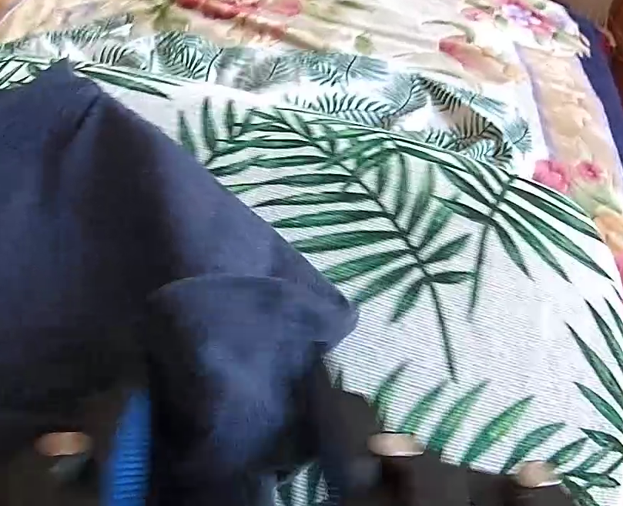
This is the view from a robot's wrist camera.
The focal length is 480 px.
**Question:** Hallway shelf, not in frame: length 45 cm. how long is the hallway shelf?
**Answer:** The hallway shelf is 45 cm long.

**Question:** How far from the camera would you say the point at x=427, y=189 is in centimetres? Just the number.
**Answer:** 18

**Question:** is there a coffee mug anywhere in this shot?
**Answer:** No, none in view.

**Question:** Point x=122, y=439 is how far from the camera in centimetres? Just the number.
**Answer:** 8

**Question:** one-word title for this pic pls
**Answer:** Laundry

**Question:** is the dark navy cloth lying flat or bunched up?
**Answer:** Bunched up, with folds.

